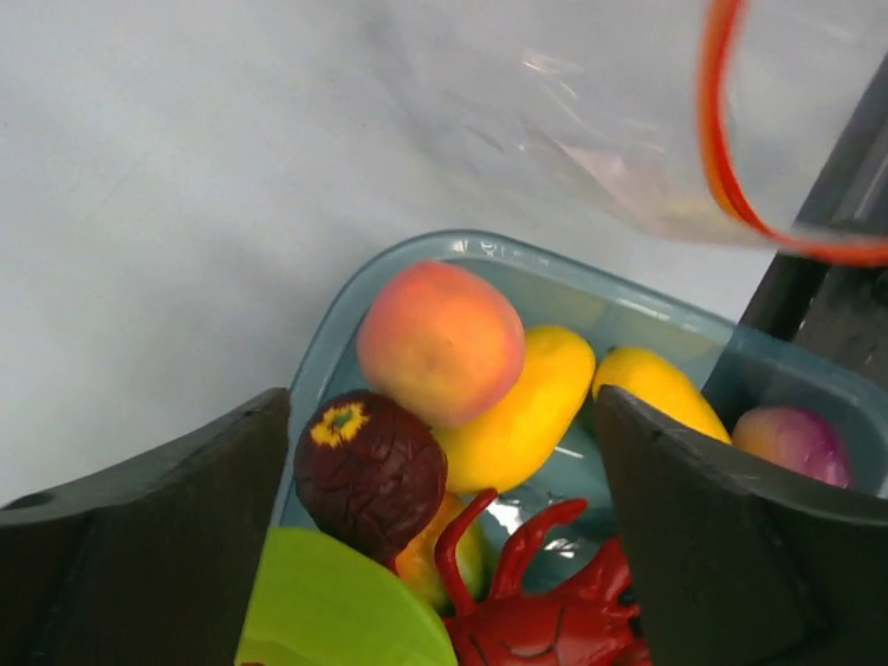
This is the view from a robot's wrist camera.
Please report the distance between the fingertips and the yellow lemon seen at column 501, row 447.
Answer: 5.3 inches.
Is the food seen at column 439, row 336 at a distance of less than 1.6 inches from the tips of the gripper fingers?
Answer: No.
